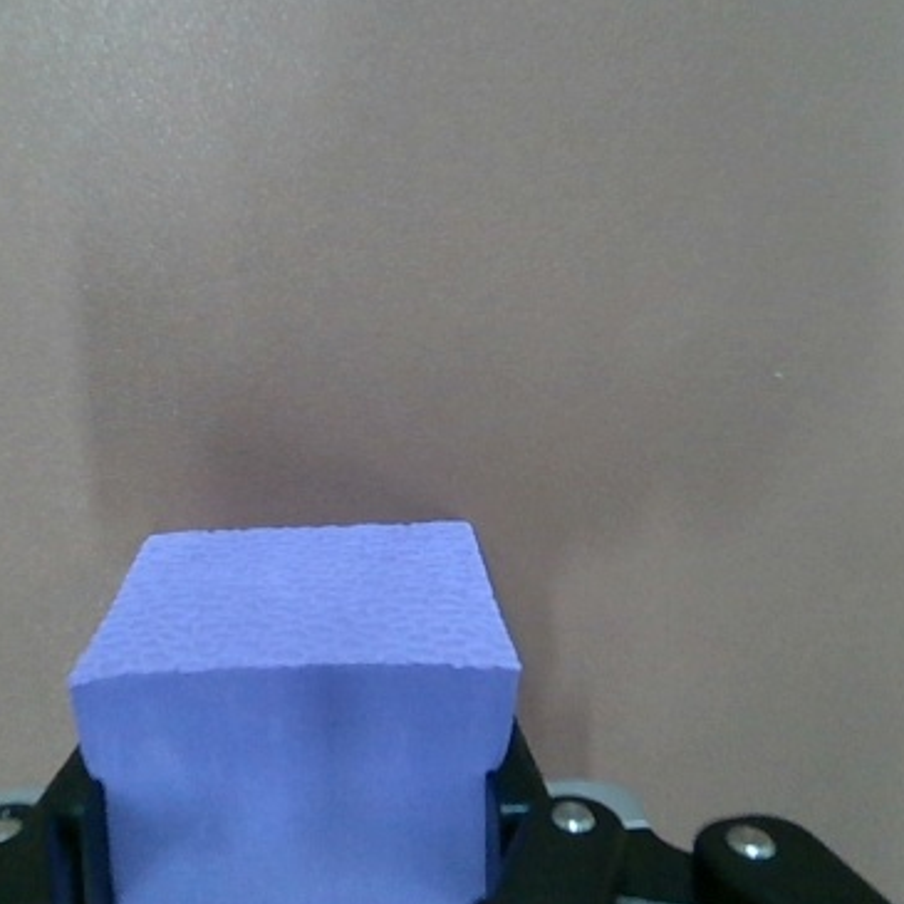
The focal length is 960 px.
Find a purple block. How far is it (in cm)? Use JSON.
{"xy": [293, 697], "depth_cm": 11.8}
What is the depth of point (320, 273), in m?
0.173
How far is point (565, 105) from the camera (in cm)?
16.9
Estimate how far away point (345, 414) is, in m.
0.177
